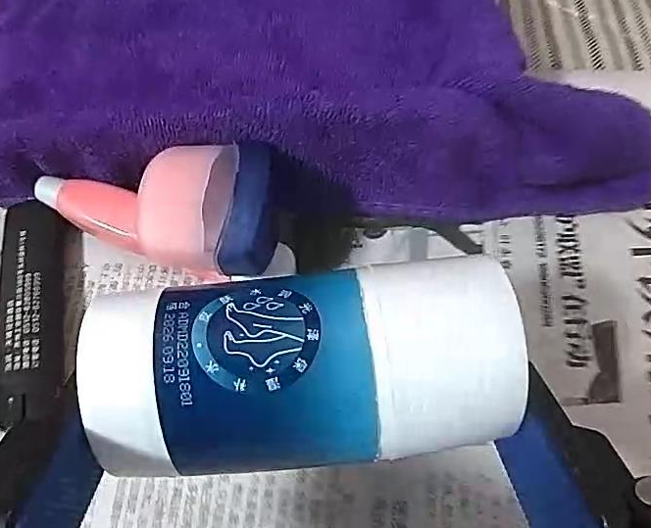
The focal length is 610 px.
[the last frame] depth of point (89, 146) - 16.3 centimeters.
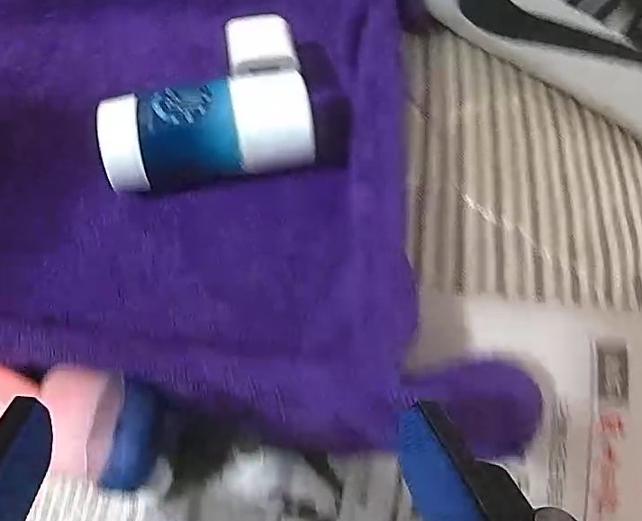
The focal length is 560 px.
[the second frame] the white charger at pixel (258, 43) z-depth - 21.4 centimeters.
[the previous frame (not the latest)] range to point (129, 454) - 9.5 centimeters.
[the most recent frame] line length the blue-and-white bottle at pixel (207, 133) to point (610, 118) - 18.5 centimeters.
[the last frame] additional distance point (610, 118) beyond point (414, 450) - 12.4 centimeters.
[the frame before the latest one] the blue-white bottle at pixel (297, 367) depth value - 9.4 centimeters.
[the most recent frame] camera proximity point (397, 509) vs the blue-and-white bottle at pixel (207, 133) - Point (397, 509).
